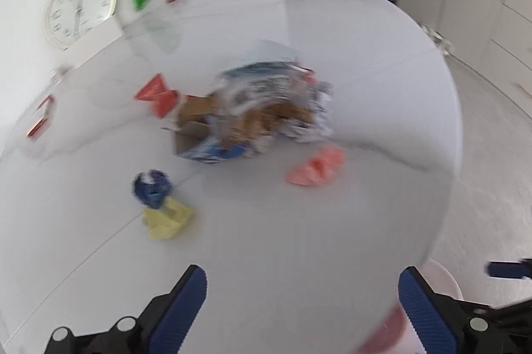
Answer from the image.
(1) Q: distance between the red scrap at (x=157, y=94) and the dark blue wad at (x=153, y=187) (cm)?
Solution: About 17.9 cm
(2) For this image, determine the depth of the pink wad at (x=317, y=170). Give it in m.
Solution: About 0.249 m
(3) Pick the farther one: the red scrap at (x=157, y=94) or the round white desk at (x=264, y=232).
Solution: The red scrap
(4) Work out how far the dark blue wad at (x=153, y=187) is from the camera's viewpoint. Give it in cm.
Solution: About 24.0 cm
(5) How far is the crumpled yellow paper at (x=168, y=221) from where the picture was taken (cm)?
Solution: About 23.6 cm
